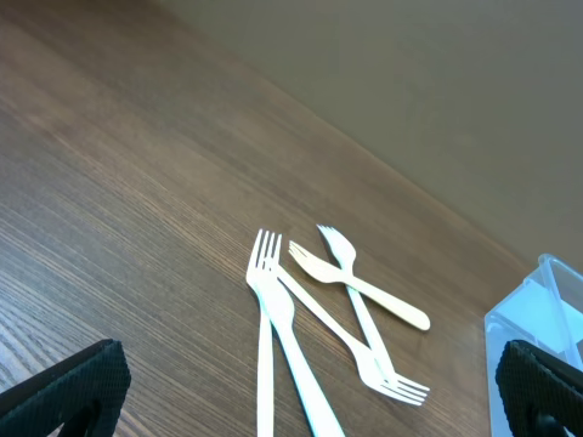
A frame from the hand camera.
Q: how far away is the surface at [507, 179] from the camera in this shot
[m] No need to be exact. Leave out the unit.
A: 0.56
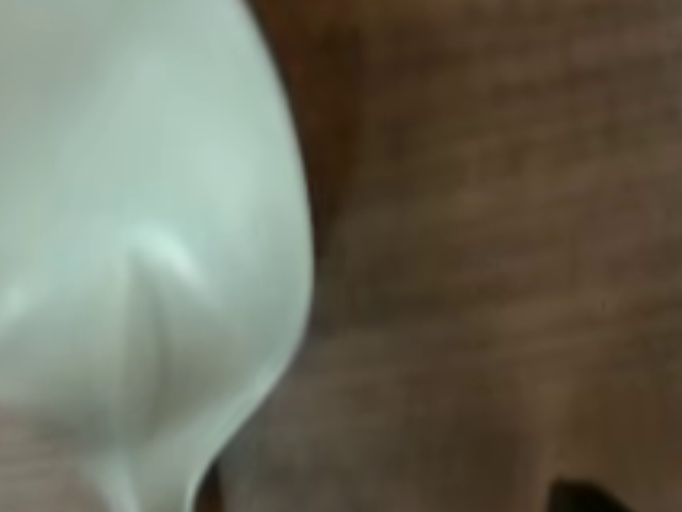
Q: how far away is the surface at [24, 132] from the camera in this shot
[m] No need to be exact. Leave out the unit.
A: 0.09
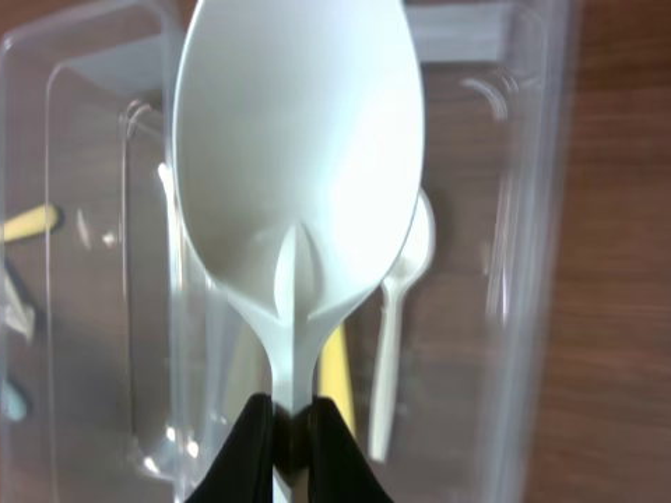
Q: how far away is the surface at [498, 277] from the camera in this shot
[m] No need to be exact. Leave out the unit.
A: 0.27
